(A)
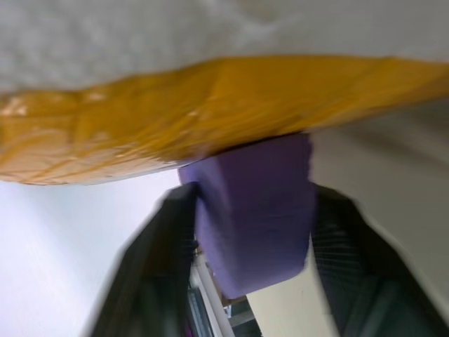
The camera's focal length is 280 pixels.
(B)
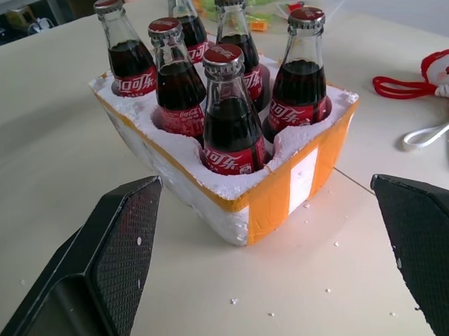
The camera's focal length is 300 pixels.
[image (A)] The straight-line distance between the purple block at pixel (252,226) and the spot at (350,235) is 1 in.
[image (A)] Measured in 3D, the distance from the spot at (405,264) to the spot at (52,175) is 4 in.
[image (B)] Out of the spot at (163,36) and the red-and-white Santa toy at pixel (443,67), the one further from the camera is the red-and-white Santa toy at pixel (443,67).
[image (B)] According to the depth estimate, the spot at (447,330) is 3 in from the camera.
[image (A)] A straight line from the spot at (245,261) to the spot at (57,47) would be 3 in long.
